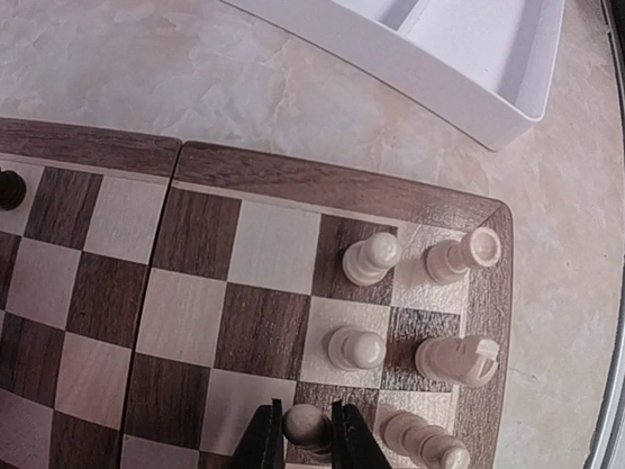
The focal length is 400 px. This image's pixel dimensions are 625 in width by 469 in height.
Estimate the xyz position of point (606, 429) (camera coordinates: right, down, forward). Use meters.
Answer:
(0.170, 0.113, 0.167)

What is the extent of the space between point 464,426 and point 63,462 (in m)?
0.15

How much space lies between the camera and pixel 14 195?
0.416 feet

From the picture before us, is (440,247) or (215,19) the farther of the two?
(215,19)

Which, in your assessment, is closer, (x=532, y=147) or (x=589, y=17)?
(x=532, y=147)

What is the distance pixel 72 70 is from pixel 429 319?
0.22 metres

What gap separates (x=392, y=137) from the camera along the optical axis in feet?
0.62

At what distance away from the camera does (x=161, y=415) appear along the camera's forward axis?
121 millimetres

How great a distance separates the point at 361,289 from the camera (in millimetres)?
143

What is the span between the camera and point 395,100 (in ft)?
0.65

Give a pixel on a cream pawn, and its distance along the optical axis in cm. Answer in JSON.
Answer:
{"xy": [305, 430], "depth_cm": 8.7}

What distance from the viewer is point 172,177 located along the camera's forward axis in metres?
0.14

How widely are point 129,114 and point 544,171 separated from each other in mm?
226

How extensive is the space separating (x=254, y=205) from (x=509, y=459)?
170mm

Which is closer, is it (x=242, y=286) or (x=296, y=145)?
(x=242, y=286)

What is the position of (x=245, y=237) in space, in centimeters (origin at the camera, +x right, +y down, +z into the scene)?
(-2.4, 0.1, 14.1)

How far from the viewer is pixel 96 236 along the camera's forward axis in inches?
5.24

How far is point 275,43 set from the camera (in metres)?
0.20
